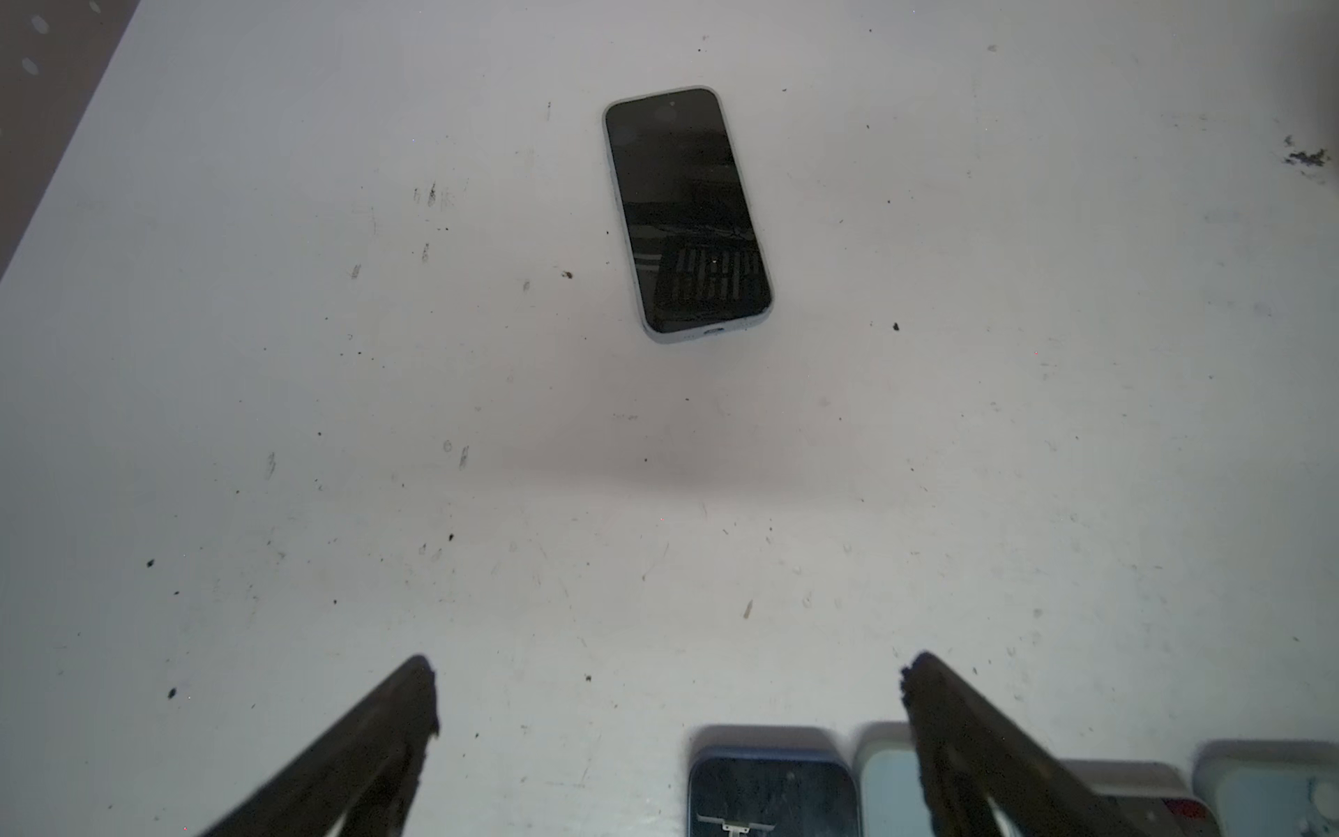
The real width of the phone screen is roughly 7.1cm.
